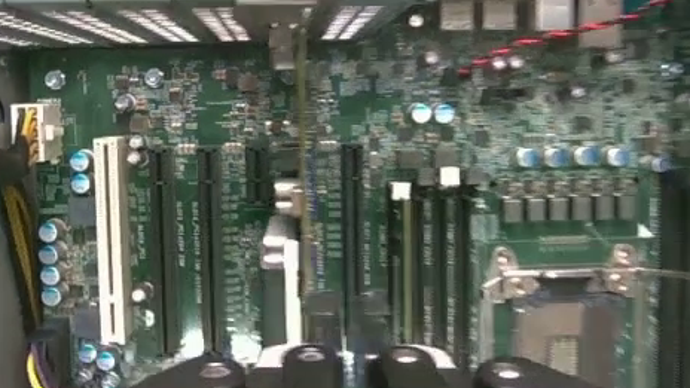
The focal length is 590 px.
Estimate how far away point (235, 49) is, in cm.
25.1
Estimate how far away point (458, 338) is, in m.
0.26
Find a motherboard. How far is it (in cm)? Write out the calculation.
Location: (440, 183)
Opposite edges: (42, 280), (659, 189)
Size in pixels = sqrt((659 - 42)^2 + (280 - 189)^2) = 624 px
True size: about 27.3 cm
Distance = focal length * true size / size in pixels = 590 * 27.3 / 624 = 25.8 cm
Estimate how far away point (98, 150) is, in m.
0.24
